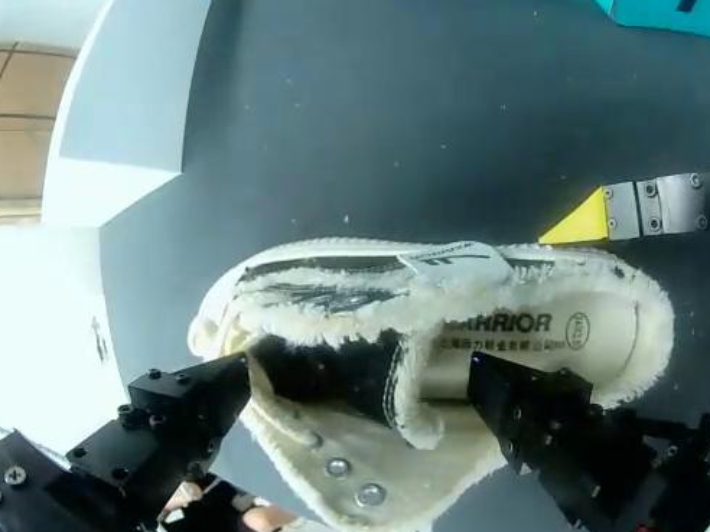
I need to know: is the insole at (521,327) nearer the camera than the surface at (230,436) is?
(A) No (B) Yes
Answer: B
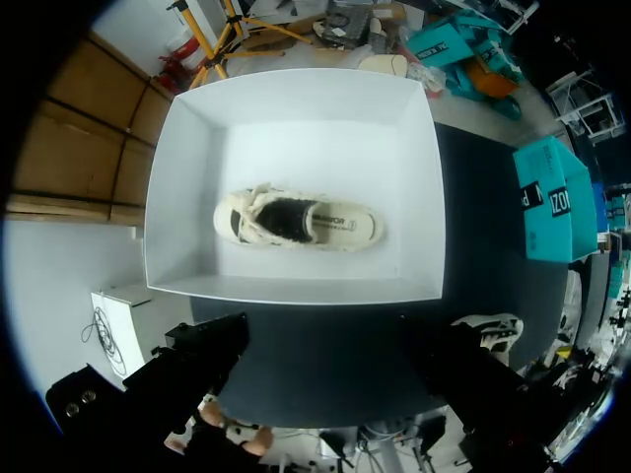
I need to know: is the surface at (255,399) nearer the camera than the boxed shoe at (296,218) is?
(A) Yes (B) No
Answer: B
